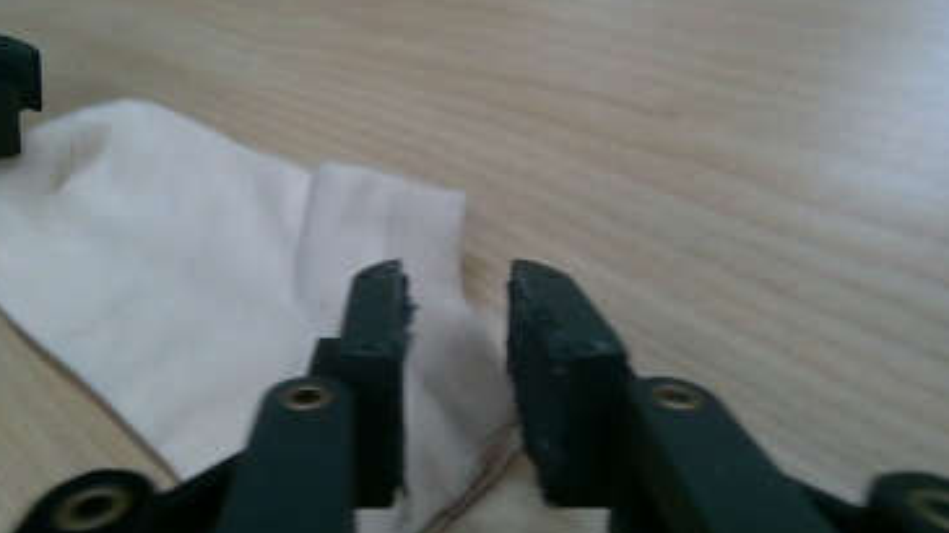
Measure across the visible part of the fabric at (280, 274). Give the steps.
Real span ≈ 8.7 cm
Edges: (135, 431), (376, 172)
Span in pixels = √((376 − 135)² + (431 − 172)²) = 354 px
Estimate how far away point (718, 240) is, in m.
0.139
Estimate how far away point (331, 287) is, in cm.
12.5
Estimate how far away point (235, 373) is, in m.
0.128
